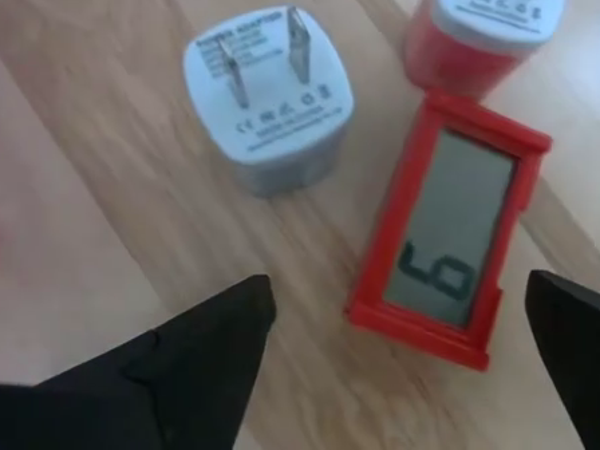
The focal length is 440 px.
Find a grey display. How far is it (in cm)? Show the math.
Location: (435, 273)
Edges: (423, 314), (481, 145)
Size in pixels = √((481 - 423)² + (314 - 145)²) = 179 px
Physical size ≈ 4.5 cm
Distance from the camera = focal length × physical size / size in pixels = 440 × 4.5 / 179 = 11.1 cm
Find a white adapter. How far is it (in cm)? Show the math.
Location: (269, 87)
Edges: (209, 132), (341, 66)
Size in pixels = √((341 - 209)² + (132 - 66)²) = 148 px
Physical size ≈ 2.9 cm
Distance from the camera = focal length × physical size / size in pixels = 440 × 2.9 / 148 = 8.6 cm
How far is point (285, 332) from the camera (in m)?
0.110
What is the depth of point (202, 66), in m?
0.082
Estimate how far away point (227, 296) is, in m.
0.090
